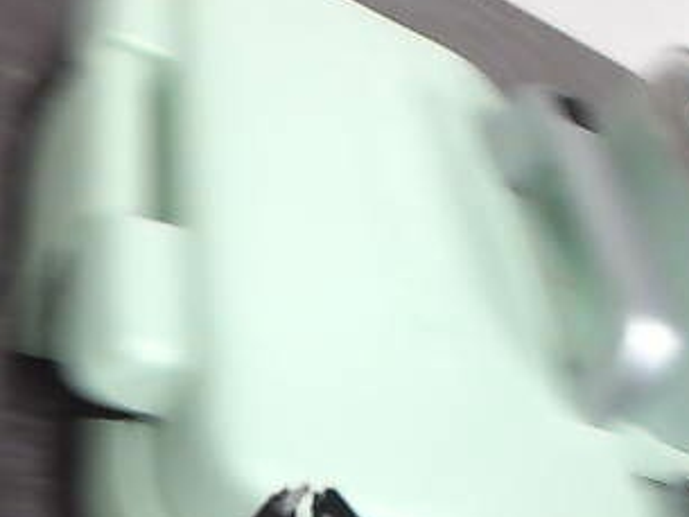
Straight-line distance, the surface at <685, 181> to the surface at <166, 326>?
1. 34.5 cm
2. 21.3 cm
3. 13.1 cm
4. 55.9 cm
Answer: 2
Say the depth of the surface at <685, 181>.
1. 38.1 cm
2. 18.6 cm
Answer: 1
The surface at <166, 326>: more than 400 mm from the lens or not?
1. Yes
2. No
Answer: 2
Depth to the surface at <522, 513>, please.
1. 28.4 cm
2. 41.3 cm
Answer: 1
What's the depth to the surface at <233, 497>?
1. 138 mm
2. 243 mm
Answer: 2
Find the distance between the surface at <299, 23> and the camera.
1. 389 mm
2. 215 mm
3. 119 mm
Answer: 1
